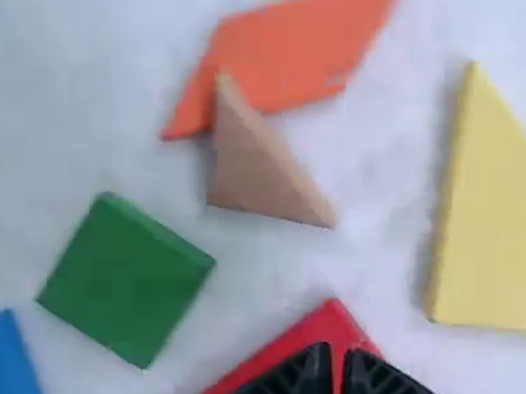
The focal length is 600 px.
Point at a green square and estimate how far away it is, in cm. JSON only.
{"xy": [126, 279], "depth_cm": 15.8}
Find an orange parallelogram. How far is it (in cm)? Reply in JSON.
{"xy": [294, 44], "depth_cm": 15.5}
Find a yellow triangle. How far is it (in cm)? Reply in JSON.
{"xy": [519, 243], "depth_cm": 15.5}
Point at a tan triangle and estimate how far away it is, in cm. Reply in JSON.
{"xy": [259, 163], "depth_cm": 15.5}
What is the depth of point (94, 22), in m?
0.16
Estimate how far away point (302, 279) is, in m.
0.17
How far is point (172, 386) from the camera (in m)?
0.17
